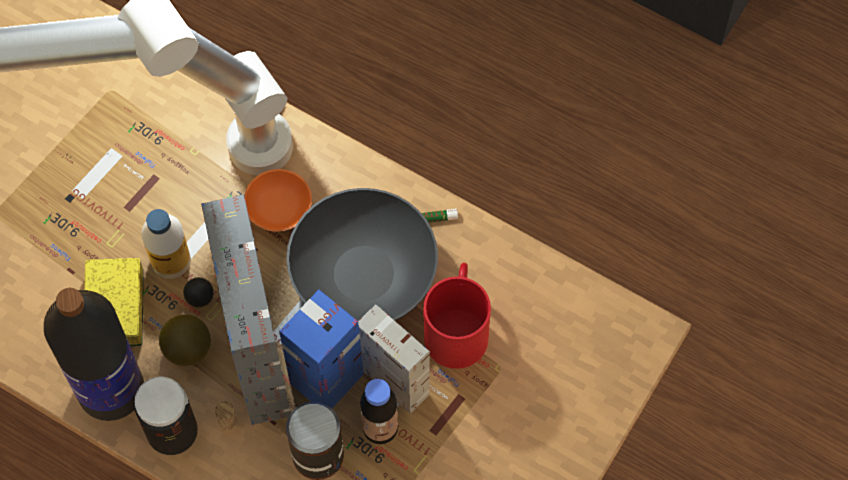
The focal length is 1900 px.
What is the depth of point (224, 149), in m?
2.601
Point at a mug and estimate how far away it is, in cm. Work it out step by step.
Pixel: (457, 321)
Endpoints: (424, 315), (489, 315)
Size in pixels = 489 - 424 = 65 px
Physical size ≈ 8.4 cm
Depth = focal length * physical size / size in pixels = 1900 * 8.4 / 65 = 245.5 cm
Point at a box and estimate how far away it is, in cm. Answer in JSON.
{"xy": [394, 358], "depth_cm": 230.6}
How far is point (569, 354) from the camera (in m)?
2.480
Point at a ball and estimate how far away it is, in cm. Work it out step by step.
Pixel: (184, 340)
Endpoints: (159, 340), (210, 340)
Size in pixels = 210 - 159 = 51 px
Physical size ≈ 6.5 cm
Depth = focal length * physical size / size in pixels = 1900 * 6.5 / 51 = 242.2 cm
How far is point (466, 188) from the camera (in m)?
3.519
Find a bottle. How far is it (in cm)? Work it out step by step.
Pixel: (379, 412)
Endpoints: (361, 412), (396, 410)
Size in pixels = sqrt((396 - 361)^2 + (412 - 410)^2) = 35 px
Physical size ≈ 4.3 cm
Depth = focal length * physical size / size in pixels = 1900 * 4.3 / 35 = 233.4 cm
